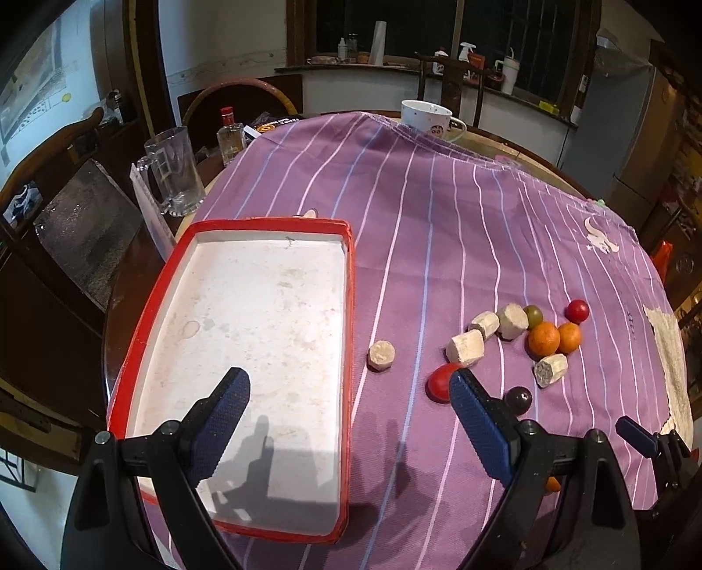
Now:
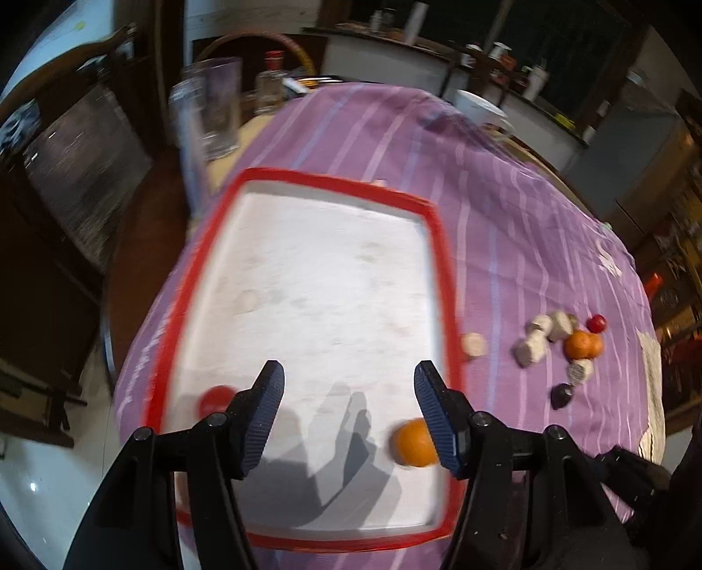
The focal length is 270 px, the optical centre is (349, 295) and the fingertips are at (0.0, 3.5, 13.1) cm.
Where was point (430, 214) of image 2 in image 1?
[347, 232]
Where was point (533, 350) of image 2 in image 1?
[460, 352]
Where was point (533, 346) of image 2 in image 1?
[461, 348]
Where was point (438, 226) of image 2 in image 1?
[350, 243]
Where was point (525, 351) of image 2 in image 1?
[454, 355]
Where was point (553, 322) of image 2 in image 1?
[501, 319]
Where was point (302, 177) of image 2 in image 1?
[235, 222]
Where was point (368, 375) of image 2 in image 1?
[270, 384]
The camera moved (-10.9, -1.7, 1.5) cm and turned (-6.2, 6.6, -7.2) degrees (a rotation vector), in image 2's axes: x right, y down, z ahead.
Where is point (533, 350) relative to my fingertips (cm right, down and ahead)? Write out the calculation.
Match in image 1: (460, 352)
Lens distortion: too large to triangulate
Depth by eye ≈ 20.7 cm
Right of the camera ≈ 17.3 cm
Down from the camera ≈ 5.1 cm
From the fingertips = (right, down, depth) - fingertips = (17.3, 5.1, 20.7) - (0.0, 3.5, 13.1) = (17.3, 1.6, 7.6) cm
Would the fingertips close on that exact spot? no
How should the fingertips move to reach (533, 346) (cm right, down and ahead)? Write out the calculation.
Match in image 1: (461, 348)
Lens distortion: too large to triangulate
Depth by eye ≈ 20.8 cm
Right of the camera ≈ 17.3 cm
Down from the camera ≈ 4.8 cm
From the fingertips = (right, down, depth) - fingertips = (17.3, 4.8, 20.8) - (0.0, 3.5, 13.1) = (17.3, 1.3, 7.7) cm
Would the fingertips close on that exact spot? no
